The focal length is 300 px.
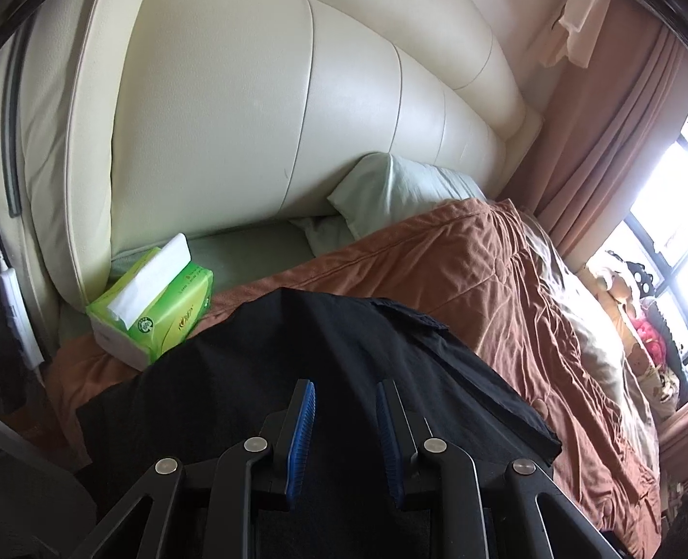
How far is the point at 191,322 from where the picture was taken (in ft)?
0.979

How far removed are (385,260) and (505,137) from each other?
46.98 inches

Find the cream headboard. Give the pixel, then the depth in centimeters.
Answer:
(244, 95), 31.5 centimeters

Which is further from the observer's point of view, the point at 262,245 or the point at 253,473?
the point at 262,245

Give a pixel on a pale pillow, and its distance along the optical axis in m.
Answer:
(399,187), 0.533 m

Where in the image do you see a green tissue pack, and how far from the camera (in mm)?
(157, 309), 243 mm

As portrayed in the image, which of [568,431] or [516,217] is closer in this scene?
[568,431]

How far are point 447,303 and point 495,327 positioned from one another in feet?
0.400

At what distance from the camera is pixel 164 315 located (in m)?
0.246

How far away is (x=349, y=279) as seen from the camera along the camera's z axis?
442 millimetres

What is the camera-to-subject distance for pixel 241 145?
1.159 feet

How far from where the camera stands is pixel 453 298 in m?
0.458

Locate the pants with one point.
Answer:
(317, 343)

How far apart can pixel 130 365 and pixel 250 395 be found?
7.37 inches

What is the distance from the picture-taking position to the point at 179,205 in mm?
336

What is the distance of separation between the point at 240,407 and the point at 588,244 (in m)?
1.753

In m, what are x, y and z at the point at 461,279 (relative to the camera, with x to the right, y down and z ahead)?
(0.194, -0.002, 0.470)

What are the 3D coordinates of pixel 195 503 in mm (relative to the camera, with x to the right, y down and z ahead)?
(-40, 58, 56)

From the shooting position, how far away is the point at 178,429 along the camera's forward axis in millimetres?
132

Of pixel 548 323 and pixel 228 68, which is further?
pixel 548 323

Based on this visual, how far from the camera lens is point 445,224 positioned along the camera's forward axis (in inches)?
19.97
